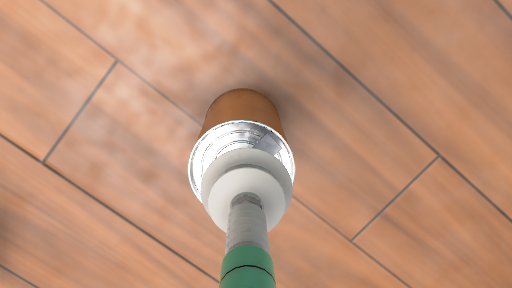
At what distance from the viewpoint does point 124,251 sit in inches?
15.12

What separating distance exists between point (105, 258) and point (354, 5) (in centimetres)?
33.1

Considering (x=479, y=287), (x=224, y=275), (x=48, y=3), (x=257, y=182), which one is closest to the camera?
(x=224, y=275)

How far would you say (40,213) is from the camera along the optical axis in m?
0.369

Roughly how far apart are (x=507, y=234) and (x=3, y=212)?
0.493m

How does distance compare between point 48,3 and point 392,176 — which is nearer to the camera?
point 48,3

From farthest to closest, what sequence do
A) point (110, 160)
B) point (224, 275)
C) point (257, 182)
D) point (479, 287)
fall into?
point (479, 287) → point (110, 160) → point (257, 182) → point (224, 275)

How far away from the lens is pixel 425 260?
39.7 cm

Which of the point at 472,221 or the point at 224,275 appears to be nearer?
the point at 224,275

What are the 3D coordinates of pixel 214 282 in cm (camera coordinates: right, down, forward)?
(-4.3, 14.2, 39.8)

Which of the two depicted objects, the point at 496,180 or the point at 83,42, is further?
the point at 496,180

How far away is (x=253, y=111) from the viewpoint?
0.260 metres

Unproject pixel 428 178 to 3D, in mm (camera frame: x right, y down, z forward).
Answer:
(164, 33, 369)

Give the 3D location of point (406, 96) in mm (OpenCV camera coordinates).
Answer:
(133, -42, 344)

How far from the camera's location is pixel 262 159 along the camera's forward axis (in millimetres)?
182

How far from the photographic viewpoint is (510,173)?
0.370 metres

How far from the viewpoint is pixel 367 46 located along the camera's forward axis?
1.080ft

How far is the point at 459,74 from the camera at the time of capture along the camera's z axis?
0.339 meters

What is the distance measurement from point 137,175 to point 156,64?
0.343ft

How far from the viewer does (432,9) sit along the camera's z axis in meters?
0.321

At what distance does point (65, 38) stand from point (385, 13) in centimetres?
26.5

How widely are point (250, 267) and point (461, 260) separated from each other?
0.362 meters
